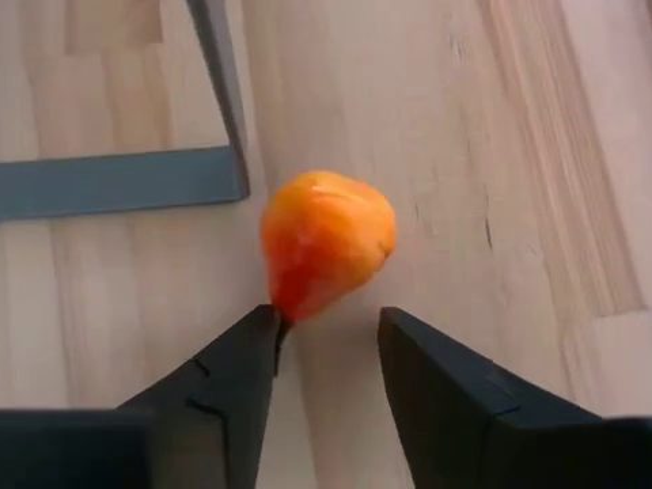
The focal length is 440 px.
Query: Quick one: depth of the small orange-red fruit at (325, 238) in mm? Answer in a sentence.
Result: That's 95 mm.
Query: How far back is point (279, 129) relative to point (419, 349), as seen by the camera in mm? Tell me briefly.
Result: 36 mm.
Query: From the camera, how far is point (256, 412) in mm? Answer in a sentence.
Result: Point (256, 412) sits about 78 mm away.
